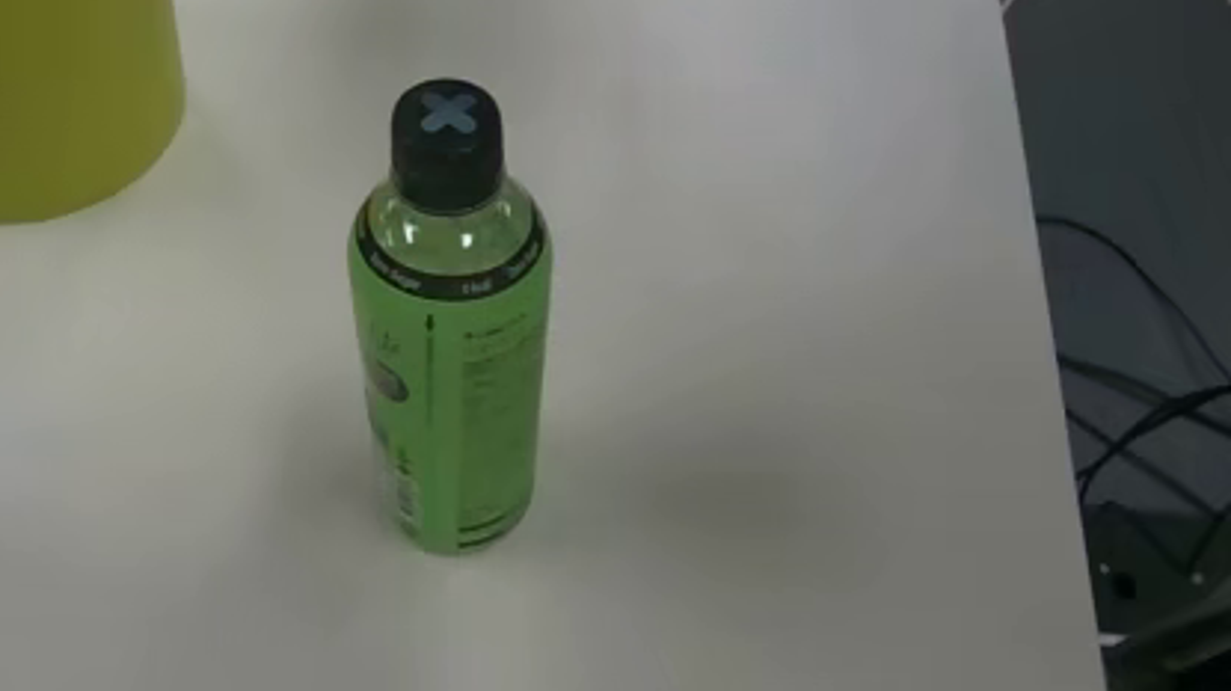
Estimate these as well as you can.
Estimate the distance that separates the bottle @ x=446, y=274 and the cap @ x=437, y=143. (Unit: inches)
1.6 inches

Before I pick it up, is the bottle @ x=446, y=274 wider than 3.3 inches? True or false?
false

What's the camera's distance to the cap, in inches?
12.0 inches

From this photo, how wide is the cap, in inches?
1.1 inches

